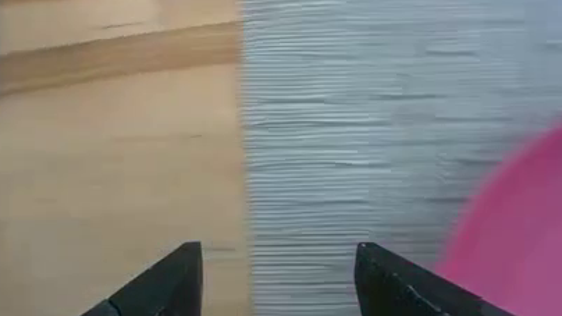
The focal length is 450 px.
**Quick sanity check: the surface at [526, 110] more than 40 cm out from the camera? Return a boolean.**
False

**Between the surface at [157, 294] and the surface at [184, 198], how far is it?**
13.1 cm

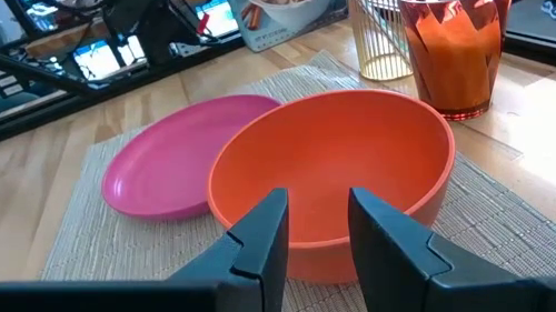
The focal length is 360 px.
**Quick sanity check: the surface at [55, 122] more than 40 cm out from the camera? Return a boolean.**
True

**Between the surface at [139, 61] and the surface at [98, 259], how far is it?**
46.6 cm

